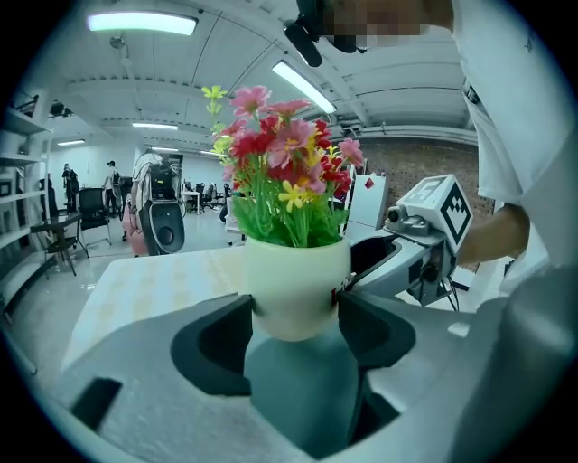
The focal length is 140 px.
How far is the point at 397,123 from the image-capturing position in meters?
1.855

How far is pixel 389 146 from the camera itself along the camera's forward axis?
6.638ft

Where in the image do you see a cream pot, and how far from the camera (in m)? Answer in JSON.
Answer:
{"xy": [293, 281], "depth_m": 0.082}

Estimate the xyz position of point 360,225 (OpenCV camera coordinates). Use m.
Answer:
(1.198, -0.036, 2.136)

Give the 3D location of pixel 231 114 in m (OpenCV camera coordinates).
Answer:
(-1.386, -2.699, 2.511)

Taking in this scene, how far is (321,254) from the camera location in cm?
8.3

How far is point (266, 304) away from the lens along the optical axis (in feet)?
0.292

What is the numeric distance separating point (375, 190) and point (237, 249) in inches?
88.02

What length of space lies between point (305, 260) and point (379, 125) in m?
3.548

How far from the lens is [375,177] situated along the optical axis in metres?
1.886

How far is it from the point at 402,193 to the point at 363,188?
82.7 centimetres

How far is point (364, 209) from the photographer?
6.779 ft

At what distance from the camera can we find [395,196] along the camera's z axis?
83.21 inches

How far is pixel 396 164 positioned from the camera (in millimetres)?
2010

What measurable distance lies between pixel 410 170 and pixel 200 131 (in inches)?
205.74
